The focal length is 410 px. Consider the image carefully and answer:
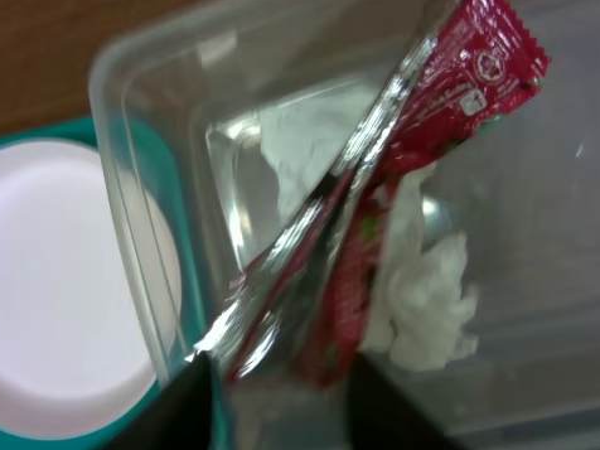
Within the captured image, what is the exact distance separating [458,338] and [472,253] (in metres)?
0.056

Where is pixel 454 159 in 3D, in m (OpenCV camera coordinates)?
(0.088, -0.037, 0.237)

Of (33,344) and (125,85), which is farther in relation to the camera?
(33,344)

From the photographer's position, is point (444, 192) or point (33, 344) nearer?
point (444, 192)

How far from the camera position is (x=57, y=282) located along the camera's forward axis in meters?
0.261

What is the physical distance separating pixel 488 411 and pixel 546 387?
0.111 feet

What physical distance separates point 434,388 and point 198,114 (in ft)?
0.684

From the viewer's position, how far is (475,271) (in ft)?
0.774

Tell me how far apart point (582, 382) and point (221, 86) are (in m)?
0.251

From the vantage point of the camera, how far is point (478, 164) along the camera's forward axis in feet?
0.772

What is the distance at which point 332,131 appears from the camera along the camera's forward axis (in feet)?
0.752

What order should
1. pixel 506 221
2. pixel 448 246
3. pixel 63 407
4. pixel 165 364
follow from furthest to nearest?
pixel 63 407 > pixel 506 221 > pixel 448 246 > pixel 165 364

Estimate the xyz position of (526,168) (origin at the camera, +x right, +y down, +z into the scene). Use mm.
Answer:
(125, -32, 232)

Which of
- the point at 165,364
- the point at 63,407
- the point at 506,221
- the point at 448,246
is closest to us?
the point at 165,364

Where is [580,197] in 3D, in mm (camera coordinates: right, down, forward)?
(153, -15, 229)

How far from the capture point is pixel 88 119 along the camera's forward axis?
25.6 centimetres

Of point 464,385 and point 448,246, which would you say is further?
point 464,385

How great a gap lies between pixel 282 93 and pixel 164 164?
8.4cm

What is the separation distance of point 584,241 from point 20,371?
1.162ft

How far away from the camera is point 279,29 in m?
0.170

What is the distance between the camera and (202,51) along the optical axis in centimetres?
16.5

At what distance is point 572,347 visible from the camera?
0.231 metres

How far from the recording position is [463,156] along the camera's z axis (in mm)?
236
